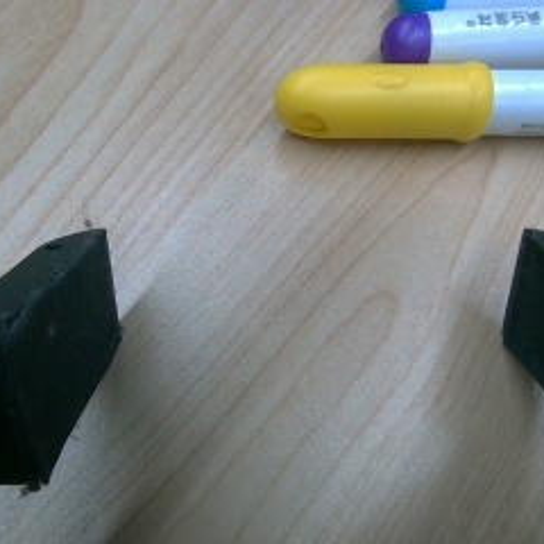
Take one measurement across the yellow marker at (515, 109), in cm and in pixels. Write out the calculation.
Physical size ≈ 1.4 cm
Endpoints: (515, 71), (515, 134)
Size in the image = 134 − 71 = 63 px
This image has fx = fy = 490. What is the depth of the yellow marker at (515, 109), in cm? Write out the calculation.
Depth = focal length × physical size ÷ size in the image = 490 × 1.4 ÷ 63 = 10.9 cm
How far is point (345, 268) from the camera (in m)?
0.105
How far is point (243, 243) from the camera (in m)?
0.107
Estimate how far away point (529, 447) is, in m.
0.090
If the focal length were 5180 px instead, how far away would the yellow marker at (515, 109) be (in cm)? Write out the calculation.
Depth = focal length × physical size ÷ size in the image = 5180 × 1.4 ÷ 63 = 115.1 cm
